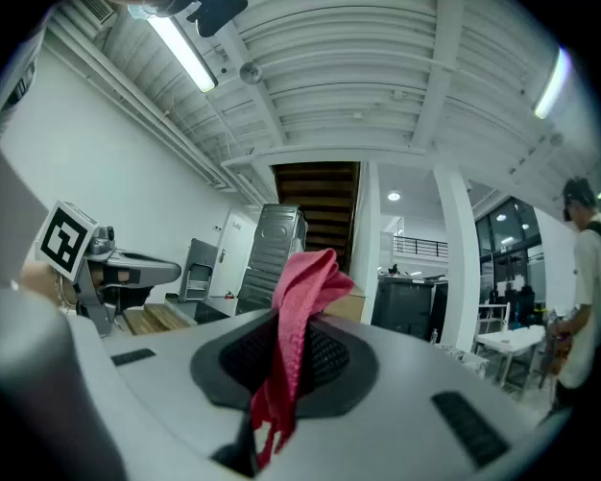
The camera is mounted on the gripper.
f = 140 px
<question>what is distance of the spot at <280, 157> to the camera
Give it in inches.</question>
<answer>71.1 inches</answer>
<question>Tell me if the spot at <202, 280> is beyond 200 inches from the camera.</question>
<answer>no</answer>
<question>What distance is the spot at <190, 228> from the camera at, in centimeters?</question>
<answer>212.3 centimeters</answer>
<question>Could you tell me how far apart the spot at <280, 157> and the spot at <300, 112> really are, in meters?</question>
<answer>0.636 meters</answer>
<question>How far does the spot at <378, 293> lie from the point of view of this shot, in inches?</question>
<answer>55.3 inches</answer>
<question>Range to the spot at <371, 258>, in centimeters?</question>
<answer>129.8 centimeters</answer>
